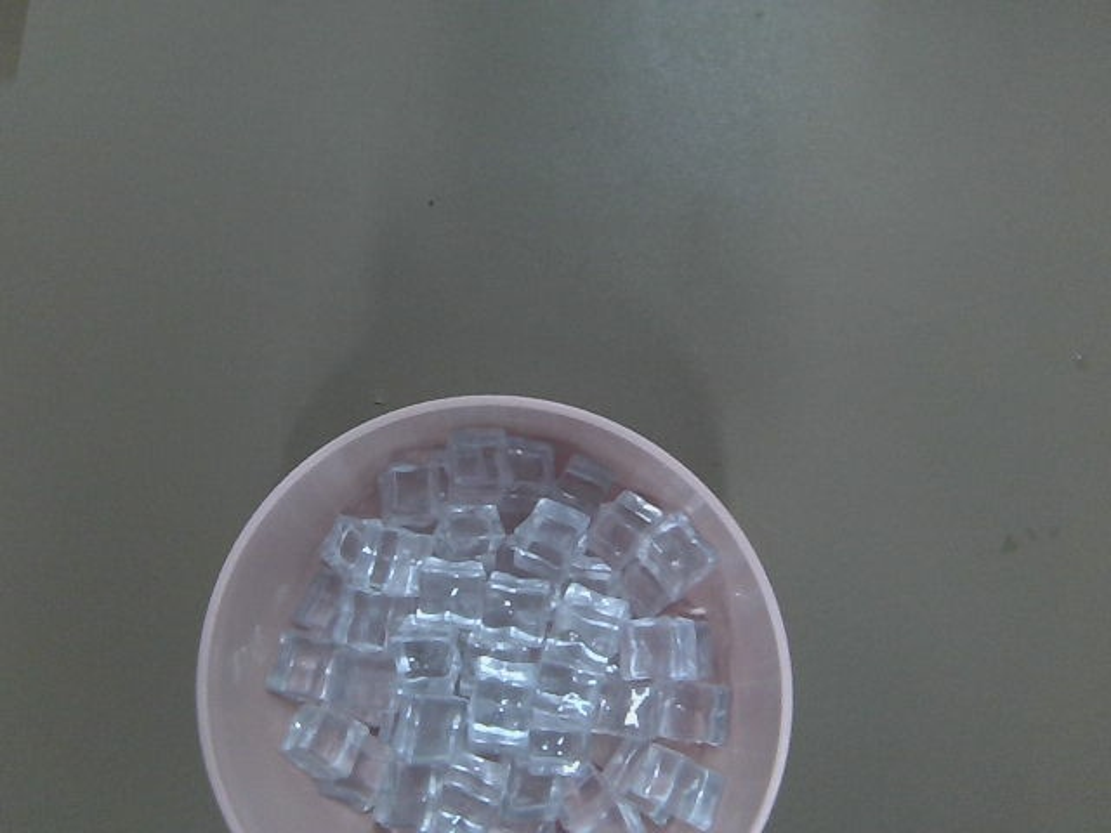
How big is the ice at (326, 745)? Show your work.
Physical size ~ 2.8 cm
Endpoints: (288, 727), (354, 758)
Size in pixels = sqrt((354 - 288)**2 + (758 - 727)**2) = 73 px
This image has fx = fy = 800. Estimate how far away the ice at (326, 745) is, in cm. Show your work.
Depth = focal length * physical size / size in pixels = 800 * 2.8 / 73 = 30.7 cm
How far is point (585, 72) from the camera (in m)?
0.370
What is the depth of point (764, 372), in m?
0.362
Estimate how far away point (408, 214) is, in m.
0.371
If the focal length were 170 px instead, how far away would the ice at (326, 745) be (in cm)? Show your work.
Depth = focal length * physical size / size in pixels = 170 * 2.8 / 73 = 6.5 cm
